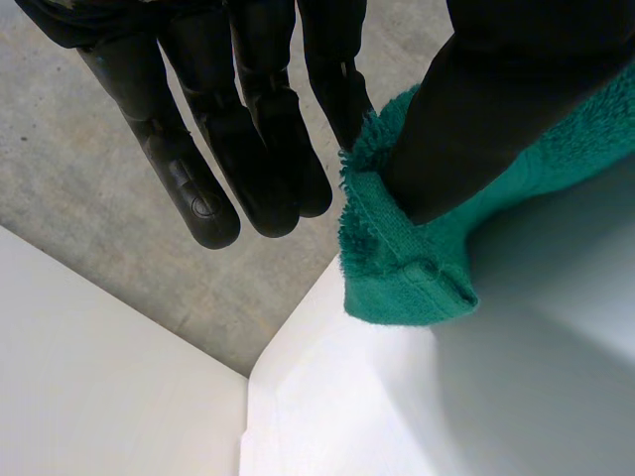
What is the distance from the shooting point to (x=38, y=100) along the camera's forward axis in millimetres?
540

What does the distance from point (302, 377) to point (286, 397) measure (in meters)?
0.030

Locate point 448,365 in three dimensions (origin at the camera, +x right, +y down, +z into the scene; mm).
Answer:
(86, 82, 255)

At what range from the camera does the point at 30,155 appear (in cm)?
55.1

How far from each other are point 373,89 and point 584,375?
1.726 feet

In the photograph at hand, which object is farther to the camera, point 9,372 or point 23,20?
point 23,20

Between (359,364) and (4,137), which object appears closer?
(359,364)

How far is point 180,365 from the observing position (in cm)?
55.2

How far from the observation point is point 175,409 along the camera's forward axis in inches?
18.31

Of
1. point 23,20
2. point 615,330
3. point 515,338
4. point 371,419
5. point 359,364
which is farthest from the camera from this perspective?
point 23,20

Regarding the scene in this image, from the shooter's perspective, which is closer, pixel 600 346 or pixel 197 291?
pixel 600 346

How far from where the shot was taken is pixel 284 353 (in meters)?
0.550

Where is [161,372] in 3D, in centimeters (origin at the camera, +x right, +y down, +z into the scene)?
(-20.6, 17.2, 50.8)

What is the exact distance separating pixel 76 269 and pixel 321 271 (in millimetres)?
378

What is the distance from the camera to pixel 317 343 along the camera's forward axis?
46.8 cm

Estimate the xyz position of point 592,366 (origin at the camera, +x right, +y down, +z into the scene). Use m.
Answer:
(0.126, 0.058, 0.177)

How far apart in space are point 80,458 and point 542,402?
1.193 ft

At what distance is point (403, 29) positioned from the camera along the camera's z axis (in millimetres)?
599

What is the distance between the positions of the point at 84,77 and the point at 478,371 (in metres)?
0.611

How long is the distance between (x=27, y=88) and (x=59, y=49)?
0.071 m

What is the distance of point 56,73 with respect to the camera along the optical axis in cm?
53.8

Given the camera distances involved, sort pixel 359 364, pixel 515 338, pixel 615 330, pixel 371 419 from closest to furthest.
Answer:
1. pixel 615 330
2. pixel 515 338
3. pixel 371 419
4. pixel 359 364

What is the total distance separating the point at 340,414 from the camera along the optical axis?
0.330m
